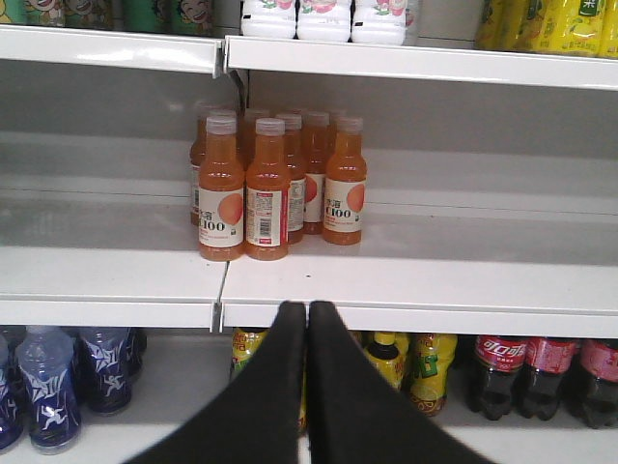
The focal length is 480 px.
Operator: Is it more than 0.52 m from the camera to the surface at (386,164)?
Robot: yep
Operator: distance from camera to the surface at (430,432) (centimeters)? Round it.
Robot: I'd estimate 7 cm.
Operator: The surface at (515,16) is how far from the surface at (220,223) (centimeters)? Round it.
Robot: About 51 cm.
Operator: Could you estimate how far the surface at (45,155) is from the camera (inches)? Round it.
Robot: I'd say 33 in.
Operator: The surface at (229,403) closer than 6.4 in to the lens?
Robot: yep
